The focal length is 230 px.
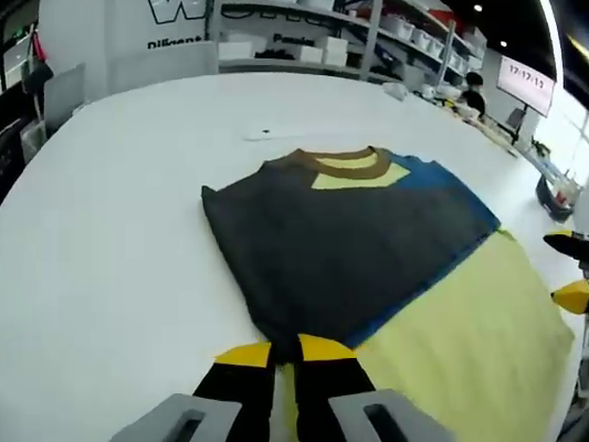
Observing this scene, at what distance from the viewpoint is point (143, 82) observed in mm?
636

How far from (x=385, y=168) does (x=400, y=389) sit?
0.245m

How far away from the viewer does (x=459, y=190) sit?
270 mm

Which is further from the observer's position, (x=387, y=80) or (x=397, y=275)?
(x=387, y=80)

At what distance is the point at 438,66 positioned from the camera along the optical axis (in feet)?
8.626

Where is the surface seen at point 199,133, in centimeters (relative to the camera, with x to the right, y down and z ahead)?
(-13.4, -12.8, 30.1)

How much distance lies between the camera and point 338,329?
4.87 inches

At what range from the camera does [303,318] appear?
0.415 ft

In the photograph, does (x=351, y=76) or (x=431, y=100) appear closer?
(x=431, y=100)

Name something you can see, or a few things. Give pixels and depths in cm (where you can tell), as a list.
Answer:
- white table [116, 223]: 16.5 cm
- blue garment [359, 245]: 17.4 cm
- pale yellow template [470, 357]

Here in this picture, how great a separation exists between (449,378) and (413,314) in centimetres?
5.7

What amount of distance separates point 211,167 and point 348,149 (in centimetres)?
18.3

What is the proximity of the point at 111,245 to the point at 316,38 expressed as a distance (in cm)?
293.9

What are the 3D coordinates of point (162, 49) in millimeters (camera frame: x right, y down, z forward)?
(-482, -676, 614)

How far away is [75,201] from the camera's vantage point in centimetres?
17.8

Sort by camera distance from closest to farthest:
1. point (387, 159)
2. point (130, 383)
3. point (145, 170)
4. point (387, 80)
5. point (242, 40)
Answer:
point (130, 383), point (145, 170), point (387, 159), point (242, 40), point (387, 80)

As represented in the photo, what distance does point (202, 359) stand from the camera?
10.7 centimetres

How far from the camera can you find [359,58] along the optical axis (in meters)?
2.187
